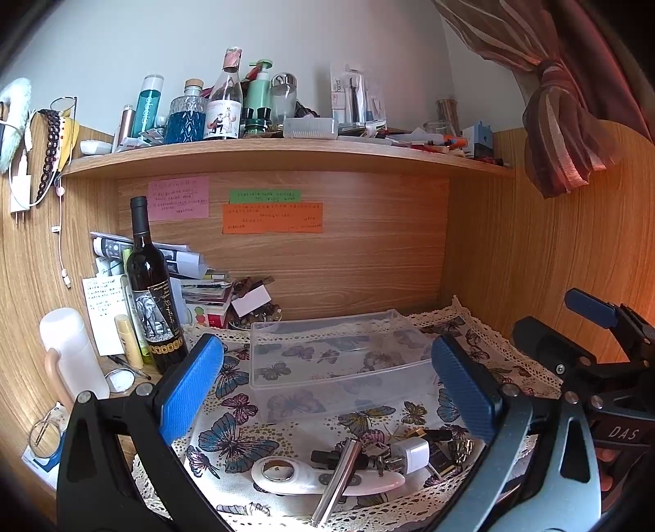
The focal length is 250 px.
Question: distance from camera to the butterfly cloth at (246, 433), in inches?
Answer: 9.6

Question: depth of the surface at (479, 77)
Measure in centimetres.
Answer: 40.3

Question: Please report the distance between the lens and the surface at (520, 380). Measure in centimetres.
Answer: 29.3

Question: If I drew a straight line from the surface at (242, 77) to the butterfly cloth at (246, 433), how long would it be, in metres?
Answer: 0.615

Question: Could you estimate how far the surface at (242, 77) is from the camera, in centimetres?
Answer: 39.1

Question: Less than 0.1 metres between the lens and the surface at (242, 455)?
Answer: Nope

